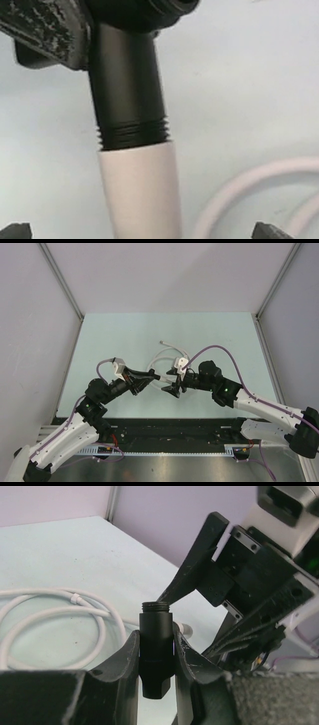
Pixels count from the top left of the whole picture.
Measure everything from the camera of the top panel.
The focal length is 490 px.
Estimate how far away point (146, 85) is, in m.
0.127
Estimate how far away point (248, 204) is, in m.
0.399
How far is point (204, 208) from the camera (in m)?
0.393
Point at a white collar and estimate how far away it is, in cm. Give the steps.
Position in the image: (142, 193)
Opposite edges: (108, 203), (177, 193)
Span in the image = sqrt((177 - 108)**2 + (203 - 193)**2) = 70 px
Actual span ~ 1.9 cm
Depth = focal length * actual span / span in the image = 490 * 1.9 / 70 = 13.3 cm
